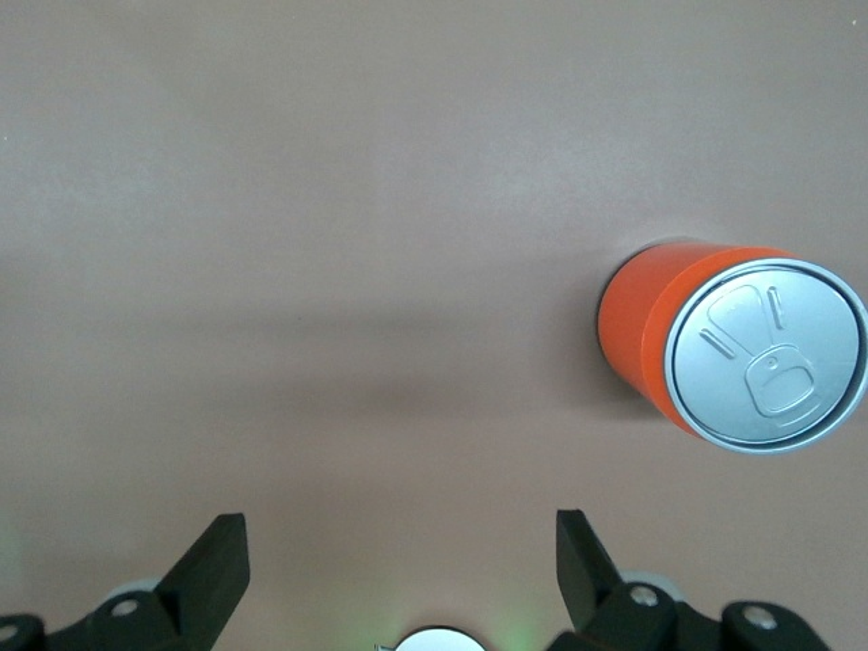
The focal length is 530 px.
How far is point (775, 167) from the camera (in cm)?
58.5
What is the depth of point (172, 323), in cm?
66.9
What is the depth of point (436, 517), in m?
0.692
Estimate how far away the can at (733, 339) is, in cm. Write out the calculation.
Real span ≈ 16.8 cm
Edges: (725, 447), (740, 247)
Span in the image = √((740 − 725)² + (447 − 247)²) = 201 px
Depth = focal length × real span / span in the image = 530 × 16.8 / 201 = 44.3 cm
